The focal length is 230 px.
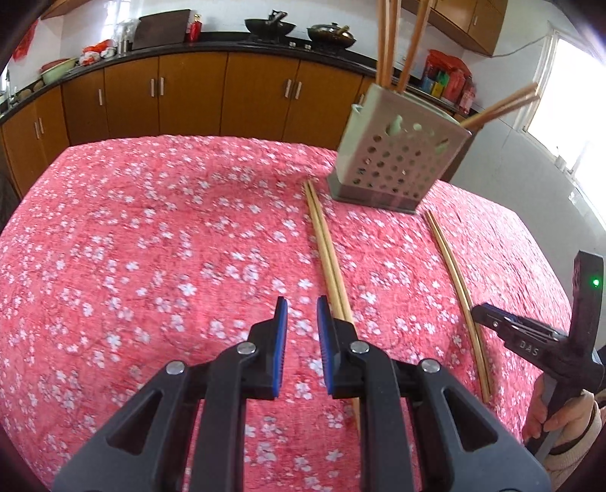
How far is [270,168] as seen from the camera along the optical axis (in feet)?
0.936

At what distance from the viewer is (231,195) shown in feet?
0.775

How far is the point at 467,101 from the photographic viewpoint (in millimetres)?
1220

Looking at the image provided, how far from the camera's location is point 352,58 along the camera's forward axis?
1.351m

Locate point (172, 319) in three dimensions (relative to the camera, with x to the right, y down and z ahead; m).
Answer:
(-0.091, 0.051, 0.140)

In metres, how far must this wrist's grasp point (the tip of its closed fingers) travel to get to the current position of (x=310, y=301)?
0.048

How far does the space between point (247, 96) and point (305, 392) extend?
1.337m

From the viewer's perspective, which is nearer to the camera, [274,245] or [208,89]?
[274,245]

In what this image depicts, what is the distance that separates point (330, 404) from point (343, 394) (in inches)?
3.50

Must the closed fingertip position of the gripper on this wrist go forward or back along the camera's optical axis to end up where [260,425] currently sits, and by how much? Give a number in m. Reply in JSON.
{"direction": "back", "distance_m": 0.021}

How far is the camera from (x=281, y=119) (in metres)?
1.208

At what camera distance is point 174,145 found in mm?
281

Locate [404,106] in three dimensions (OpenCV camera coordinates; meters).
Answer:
(0.097, -0.134, 0.177)

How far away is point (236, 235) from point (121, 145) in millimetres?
278

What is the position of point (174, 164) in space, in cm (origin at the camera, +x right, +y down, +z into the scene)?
(-16.2, -10.6, 25.2)

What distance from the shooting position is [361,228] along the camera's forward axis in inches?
9.92

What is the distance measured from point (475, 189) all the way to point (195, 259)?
209.7cm

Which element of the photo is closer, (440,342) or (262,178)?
(440,342)

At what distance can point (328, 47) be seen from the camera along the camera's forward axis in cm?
105.5

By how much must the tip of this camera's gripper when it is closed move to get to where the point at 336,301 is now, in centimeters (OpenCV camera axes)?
(2.7, 0.7, 4.7)

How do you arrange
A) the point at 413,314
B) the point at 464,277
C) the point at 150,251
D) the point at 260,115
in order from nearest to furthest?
the point at 150,251
the point at 413,314
the point at 464,277
the point at 260,115

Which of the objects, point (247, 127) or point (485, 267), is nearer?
point (485, 267)

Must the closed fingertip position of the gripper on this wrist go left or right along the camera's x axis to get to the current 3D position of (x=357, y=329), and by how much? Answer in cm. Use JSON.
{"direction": "right", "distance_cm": 4.3}

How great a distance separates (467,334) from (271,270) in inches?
8.34

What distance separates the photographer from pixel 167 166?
0.810 feet

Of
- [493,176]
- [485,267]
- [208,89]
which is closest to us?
[485,267]

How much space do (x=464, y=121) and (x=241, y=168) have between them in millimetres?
279
